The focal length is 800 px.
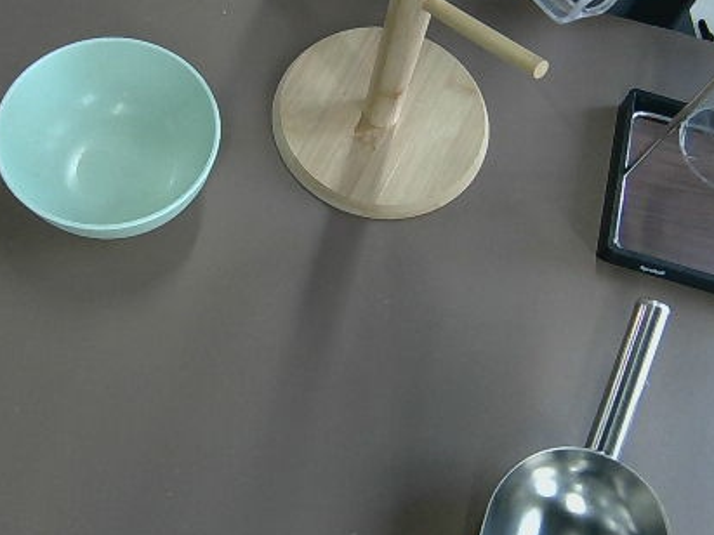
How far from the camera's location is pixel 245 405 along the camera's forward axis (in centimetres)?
47.6

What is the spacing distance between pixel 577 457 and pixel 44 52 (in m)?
0.434

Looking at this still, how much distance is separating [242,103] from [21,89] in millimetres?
149

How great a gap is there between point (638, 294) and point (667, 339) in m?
0.033

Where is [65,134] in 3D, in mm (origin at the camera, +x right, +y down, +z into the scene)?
(-189, -86, 503)

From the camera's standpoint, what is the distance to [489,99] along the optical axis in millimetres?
581

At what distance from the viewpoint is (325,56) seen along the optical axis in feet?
1.846

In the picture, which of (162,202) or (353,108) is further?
(353,108)

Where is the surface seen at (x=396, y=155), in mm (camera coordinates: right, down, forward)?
(27, -75, 540)

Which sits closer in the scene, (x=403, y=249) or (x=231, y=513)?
(x=231, y=513)

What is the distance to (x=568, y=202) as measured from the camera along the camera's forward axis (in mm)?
558

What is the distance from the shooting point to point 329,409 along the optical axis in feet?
1.585

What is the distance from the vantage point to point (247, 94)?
1.823 ft

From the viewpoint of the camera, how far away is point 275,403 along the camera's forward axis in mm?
479

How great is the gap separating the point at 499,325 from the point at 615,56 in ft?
0.783

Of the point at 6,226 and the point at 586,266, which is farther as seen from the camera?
the point at 586,266

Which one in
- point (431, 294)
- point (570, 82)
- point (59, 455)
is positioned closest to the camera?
point (59, 455)

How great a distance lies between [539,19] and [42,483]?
1.549ft

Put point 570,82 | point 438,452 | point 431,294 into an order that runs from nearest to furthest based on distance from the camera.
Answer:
point 438,452 < point 431,294 < point 570,82

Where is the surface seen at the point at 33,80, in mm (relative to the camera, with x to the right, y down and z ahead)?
(-200, -115, 478)

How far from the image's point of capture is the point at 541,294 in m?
0.530

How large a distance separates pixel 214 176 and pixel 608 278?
26.8 centimetres

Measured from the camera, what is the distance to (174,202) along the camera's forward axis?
45.6cm
